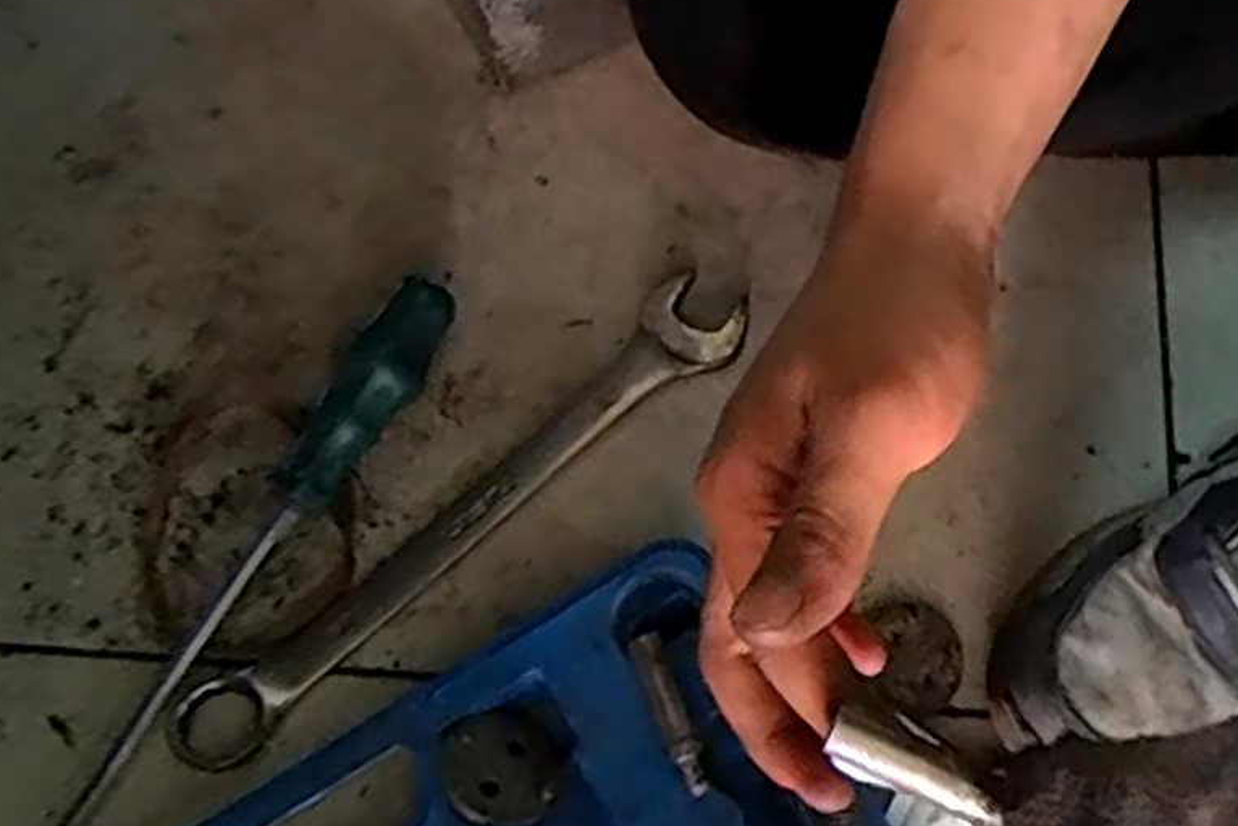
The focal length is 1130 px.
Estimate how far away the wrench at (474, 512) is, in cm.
42.6
